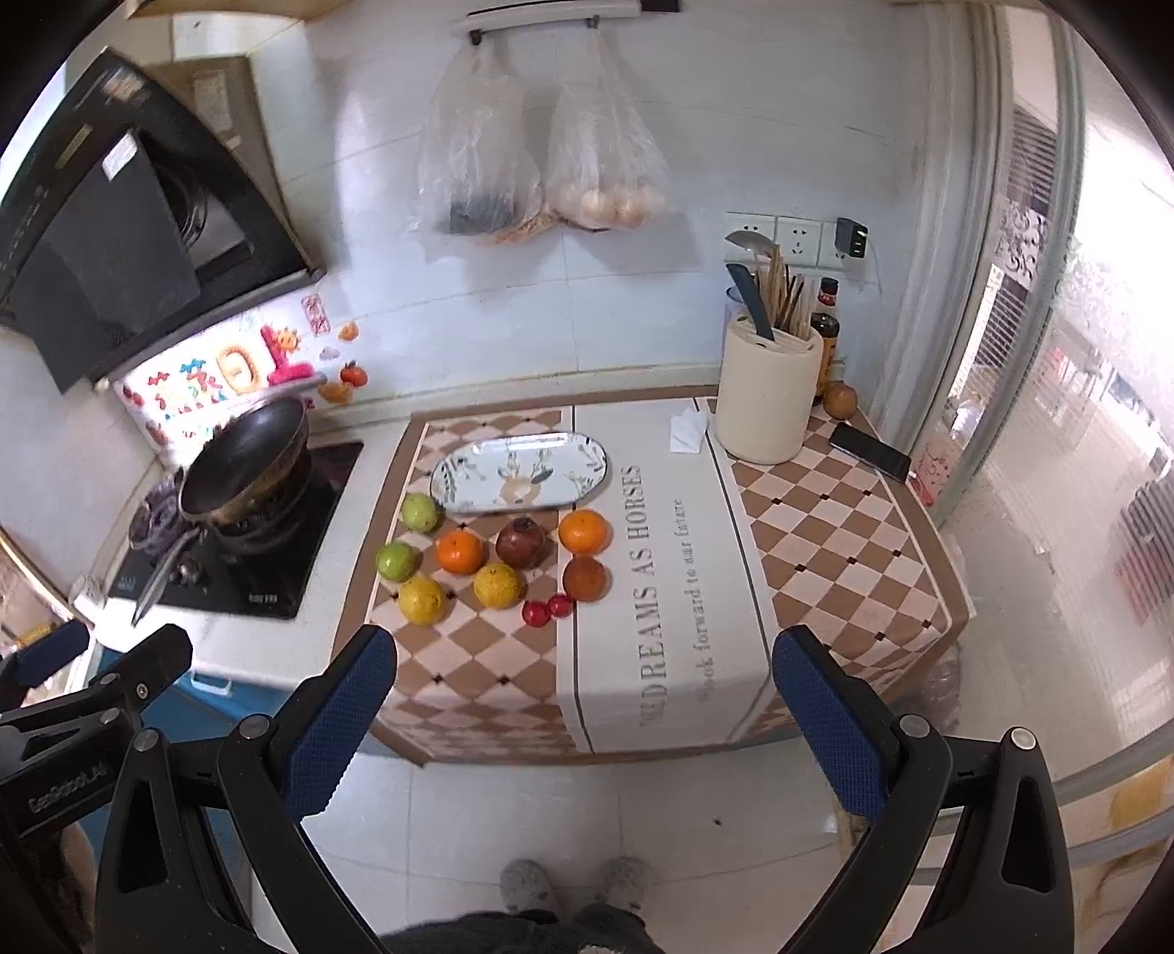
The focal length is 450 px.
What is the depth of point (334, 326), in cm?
72.7
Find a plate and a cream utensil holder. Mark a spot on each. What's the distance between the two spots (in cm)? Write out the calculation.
Plate: pixel (536, 472), depth ≈ 72.4 cm
Cream utensil holder: pixel (768, 379), depth ≈ 59.2 cm
Gap across the image ≈ 36.3 cm
Depth gap = 72.4 − 59.2 = 13.2 cm
Total distance = √(gap across the image² + depth gap²) = √(36.3² + 13.2²) = 38.6 cm
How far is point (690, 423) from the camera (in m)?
0.75
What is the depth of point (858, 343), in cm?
78.1
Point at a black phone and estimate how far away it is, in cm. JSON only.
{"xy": [874, 452], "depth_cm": 68.6}
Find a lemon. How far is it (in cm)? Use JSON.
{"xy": [422, 597], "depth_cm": 53.2}
